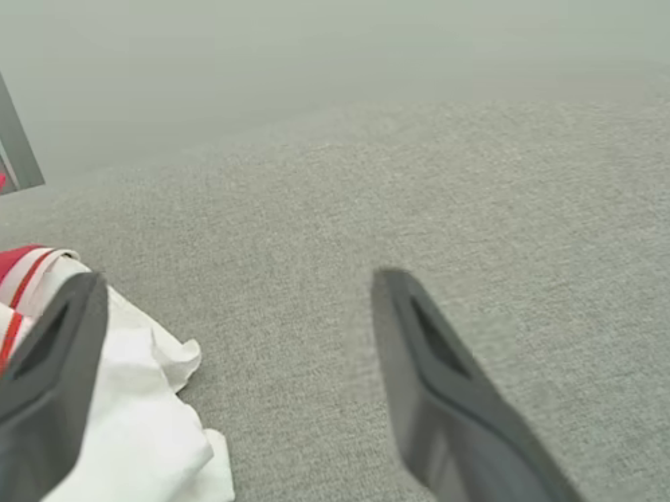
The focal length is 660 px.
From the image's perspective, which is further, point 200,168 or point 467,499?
point 200,168

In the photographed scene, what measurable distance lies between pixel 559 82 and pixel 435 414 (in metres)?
0.432

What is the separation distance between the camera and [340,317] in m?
0.286

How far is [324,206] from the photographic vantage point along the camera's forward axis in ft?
1.195

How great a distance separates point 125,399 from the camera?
22.8cm

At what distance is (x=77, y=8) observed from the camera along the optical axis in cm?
66.6

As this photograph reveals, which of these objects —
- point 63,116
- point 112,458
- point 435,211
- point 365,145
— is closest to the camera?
point 112,458

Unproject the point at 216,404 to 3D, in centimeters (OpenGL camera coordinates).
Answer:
(-4.5, -5.9, -25.3)

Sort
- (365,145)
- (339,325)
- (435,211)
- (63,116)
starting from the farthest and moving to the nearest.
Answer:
(63,116), (365,145), (435,211), (339,325)

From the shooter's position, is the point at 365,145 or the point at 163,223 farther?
the point at 365,145

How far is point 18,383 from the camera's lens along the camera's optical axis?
0.261 ft

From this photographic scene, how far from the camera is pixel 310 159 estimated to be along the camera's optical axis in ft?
1.372

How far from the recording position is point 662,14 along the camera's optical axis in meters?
0.847

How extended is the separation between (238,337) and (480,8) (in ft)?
2.054

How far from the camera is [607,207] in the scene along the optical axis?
0.333 metres

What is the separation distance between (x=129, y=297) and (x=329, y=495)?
0.473ft

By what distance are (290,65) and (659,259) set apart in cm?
54.0

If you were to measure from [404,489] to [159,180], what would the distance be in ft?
0.906

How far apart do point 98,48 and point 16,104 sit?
114mm

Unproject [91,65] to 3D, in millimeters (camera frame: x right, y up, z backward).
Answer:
(-267, 207, -699)

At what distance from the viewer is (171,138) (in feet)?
2.512

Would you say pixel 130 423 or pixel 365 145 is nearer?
pixel 130 423

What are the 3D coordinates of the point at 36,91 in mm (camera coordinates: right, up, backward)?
(-332, 179, -698)
